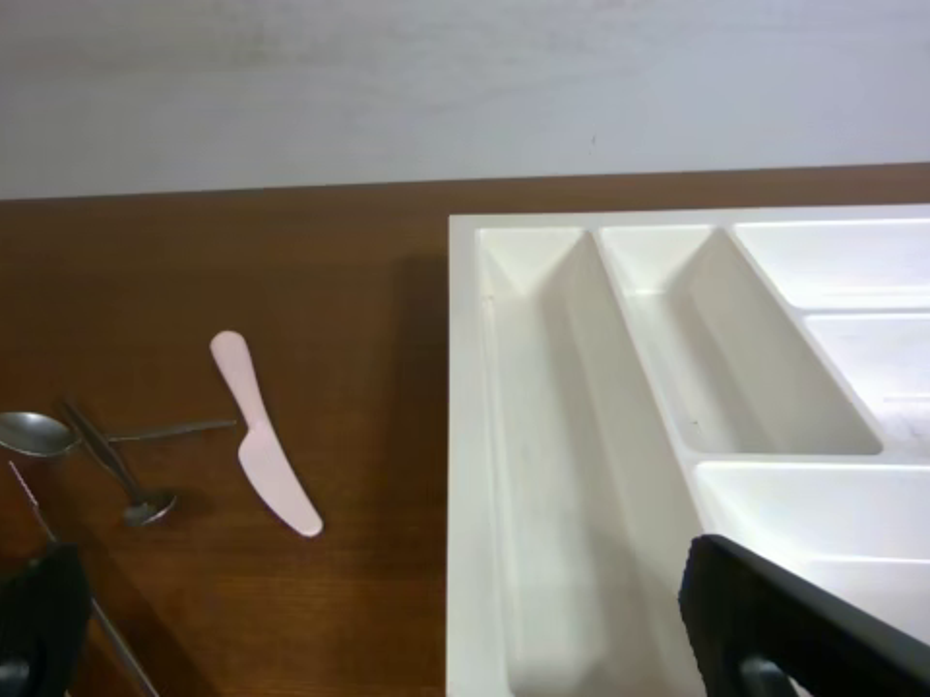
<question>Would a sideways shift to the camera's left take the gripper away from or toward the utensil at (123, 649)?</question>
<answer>toward</answer>
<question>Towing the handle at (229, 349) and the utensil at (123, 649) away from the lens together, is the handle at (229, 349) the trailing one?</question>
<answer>no</answer>
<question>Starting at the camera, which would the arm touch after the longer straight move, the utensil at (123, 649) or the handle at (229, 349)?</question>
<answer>the handle</answer>
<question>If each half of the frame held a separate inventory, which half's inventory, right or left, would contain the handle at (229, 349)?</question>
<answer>left</answer>
